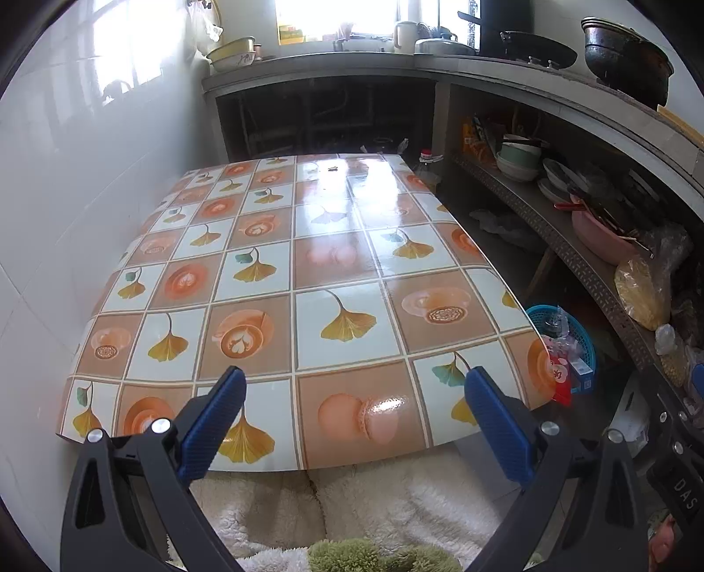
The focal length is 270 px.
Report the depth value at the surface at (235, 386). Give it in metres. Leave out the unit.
0.098
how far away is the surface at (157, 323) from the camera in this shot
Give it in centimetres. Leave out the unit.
25.5
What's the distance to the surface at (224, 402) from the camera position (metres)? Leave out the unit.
0.087
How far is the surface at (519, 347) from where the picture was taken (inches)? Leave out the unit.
8.7
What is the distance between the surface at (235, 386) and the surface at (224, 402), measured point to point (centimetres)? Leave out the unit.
1.1
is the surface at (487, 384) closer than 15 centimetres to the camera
yes
